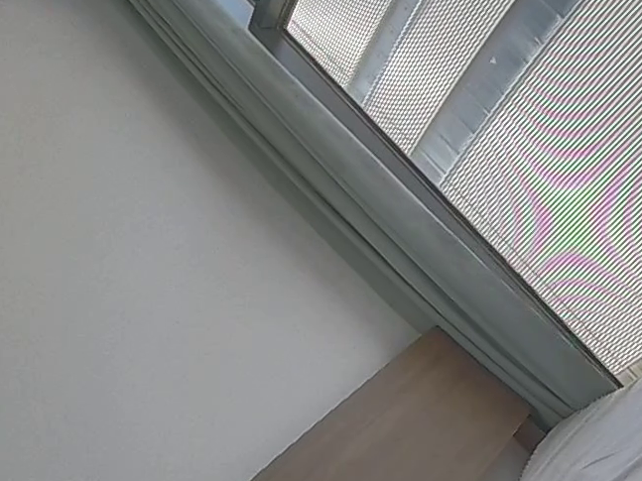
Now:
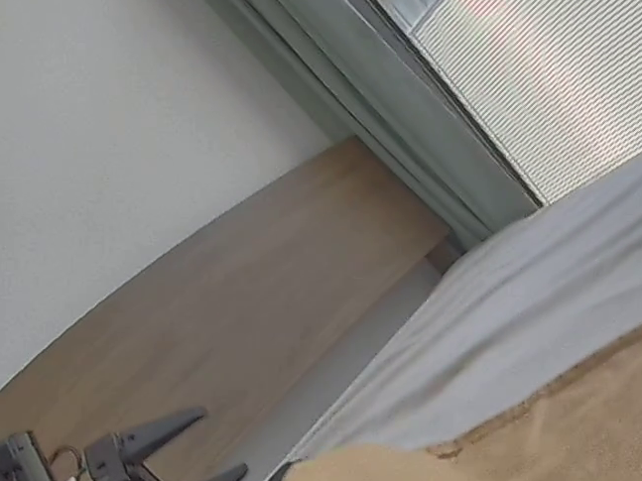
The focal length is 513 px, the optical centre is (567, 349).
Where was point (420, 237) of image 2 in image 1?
[506, 419]
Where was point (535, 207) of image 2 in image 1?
[610, 386]
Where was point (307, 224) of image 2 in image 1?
[405, 417]
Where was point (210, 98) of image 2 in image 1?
[303, 298]
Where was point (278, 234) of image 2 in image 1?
[381, 429]
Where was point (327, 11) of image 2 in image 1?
[409, 218]
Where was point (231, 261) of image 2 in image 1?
[341, 459]
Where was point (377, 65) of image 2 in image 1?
[459, 267]
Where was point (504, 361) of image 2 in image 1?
out of view
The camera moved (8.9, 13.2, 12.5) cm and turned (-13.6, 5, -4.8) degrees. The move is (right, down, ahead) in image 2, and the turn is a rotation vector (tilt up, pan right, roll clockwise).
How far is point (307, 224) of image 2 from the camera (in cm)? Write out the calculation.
In image 1: (405, 417)
Lens distortion: too large to triangulate
Depth by eye ≈ 113.9 cm
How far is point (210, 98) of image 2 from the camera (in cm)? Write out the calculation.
In image 1: (303, 298)
Lens distortion: too large to triangulate
Depth by eye ≈ 109.6 cm
